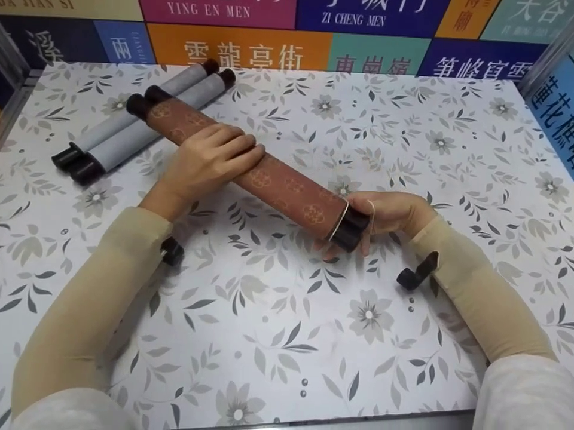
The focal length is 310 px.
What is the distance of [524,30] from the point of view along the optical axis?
687 mm

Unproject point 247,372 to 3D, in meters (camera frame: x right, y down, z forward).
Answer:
(-0.052, 0.206, 0.409)

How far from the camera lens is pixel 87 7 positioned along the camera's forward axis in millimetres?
628

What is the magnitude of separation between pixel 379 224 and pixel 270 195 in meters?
0.185

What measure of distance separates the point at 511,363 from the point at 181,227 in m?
0.482

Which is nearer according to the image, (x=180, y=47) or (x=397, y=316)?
(x=397, y=316)

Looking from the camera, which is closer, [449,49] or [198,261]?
[198,261]

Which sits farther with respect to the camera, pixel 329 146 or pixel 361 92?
pixel 361 92

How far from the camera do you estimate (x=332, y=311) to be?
18.04 inches

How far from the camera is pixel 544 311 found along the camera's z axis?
0.485 metres

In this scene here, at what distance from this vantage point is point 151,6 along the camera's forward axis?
633 mm

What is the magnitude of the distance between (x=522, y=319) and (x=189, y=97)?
0.641 metres

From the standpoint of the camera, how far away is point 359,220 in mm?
438

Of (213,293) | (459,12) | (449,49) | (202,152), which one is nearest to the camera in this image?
(202,152)

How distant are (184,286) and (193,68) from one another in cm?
46.2

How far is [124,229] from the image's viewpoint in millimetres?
384

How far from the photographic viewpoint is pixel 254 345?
42.8 cm

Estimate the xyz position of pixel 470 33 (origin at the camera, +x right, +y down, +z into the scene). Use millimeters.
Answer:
(403, -399, 691)

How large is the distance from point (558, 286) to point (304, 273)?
0.422 metres

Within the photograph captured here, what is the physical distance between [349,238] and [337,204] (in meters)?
0.050

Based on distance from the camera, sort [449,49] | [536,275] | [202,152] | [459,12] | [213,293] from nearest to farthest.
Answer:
[202,152], [213,293], [536,275], [459,12], [449,49]

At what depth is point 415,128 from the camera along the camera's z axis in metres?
0.677

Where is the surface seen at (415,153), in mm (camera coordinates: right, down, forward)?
(262, -126, 639)
